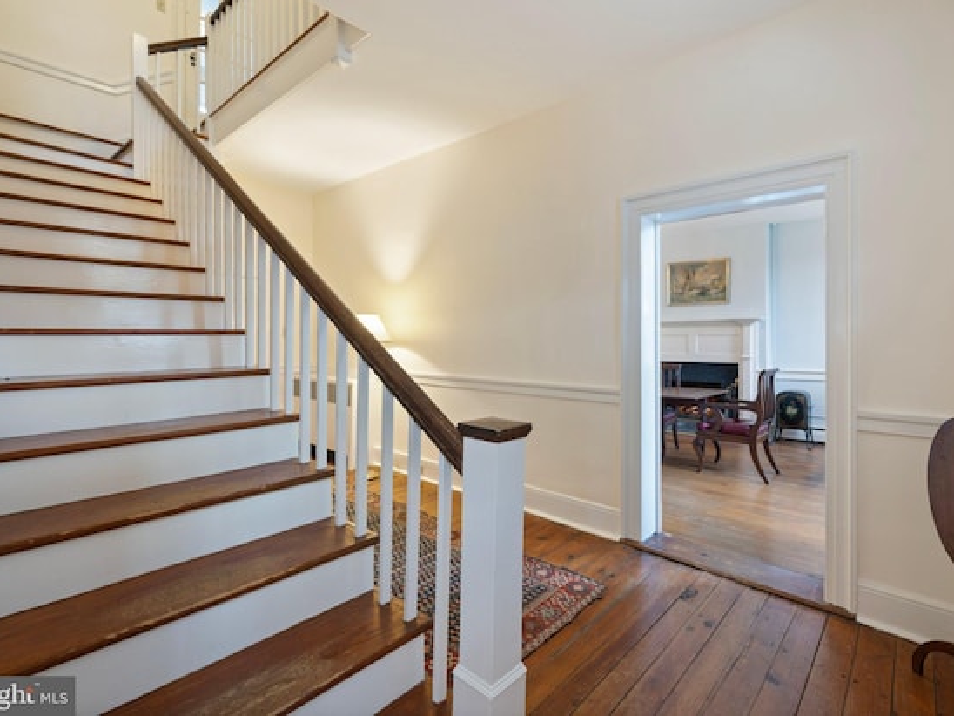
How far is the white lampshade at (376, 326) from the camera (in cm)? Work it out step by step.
Edges: (361, 313), (388, 342)
Physical size ≈ 32.9 cm
Size in the image = √((388 − 361)² + (342 − 313)²) = 40 px
Focal length ≈ 480 px
Depth = focal length × physical size / size in the image = 480 × 32.9 / 40 = 394.8 cm
